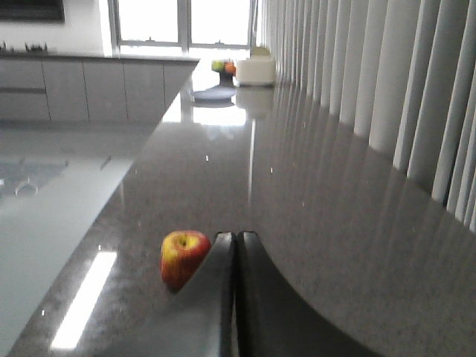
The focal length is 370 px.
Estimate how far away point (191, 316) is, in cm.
7.4
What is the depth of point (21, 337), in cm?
40.4
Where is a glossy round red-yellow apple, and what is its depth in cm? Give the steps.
Pixel: (184, 249)
Endpoints: (163, 279), (196, 231)
Span in the image = √((196 − 163)² + (279 − 231)²) = 58 px
Actual span ≈ 7.3 cm
Depth = focal length × actual span / span in the image = 370 × 7.3 / 58 = 46.6 cm
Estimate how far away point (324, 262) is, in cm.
55.1
